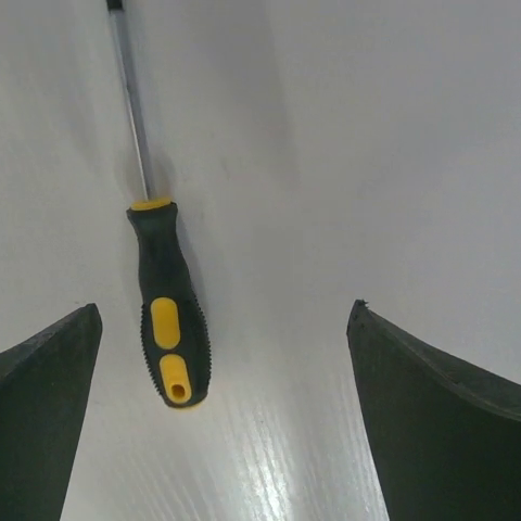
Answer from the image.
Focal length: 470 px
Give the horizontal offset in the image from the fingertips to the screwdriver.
Left by 0.018 m
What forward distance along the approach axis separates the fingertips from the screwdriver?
0.009 m
